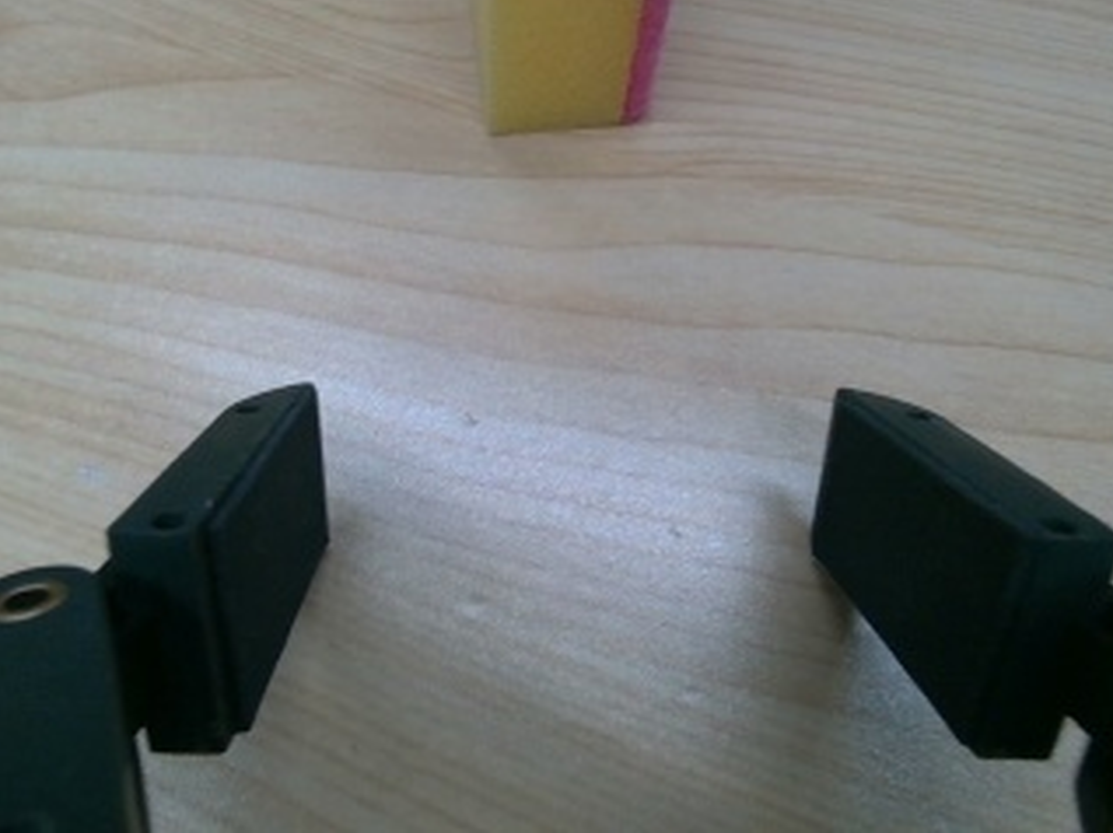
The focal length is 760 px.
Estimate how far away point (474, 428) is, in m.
0.12
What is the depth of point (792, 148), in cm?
14.3
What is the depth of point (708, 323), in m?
0.12
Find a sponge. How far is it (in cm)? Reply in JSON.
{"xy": [568, 43], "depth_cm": 12.7}
